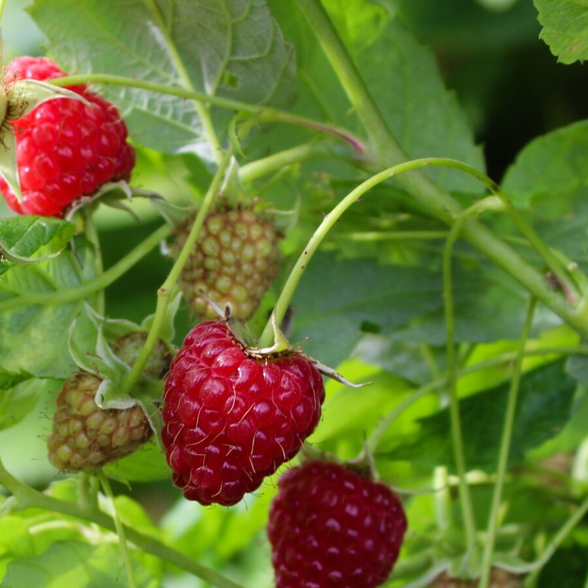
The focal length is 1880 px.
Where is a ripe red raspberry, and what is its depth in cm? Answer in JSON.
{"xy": [332, 545], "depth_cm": 24.3}
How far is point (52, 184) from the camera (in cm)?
23.2
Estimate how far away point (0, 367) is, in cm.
23.6
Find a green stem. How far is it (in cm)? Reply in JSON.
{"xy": [105, 522], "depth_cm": 25.2}
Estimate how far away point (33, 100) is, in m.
0.23
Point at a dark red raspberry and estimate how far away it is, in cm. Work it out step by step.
Pixel: (235, 413)
Opposite edges: (188, 497), (268, 355)
Span in pixels = √((268 − 188)² + (497 − 355)²) = 163 px
Actual span ≈ 1.9 cm
Depth = focal length × actual span / span in pixels = 1880 × 1.9 / 163 = 21.9 cm
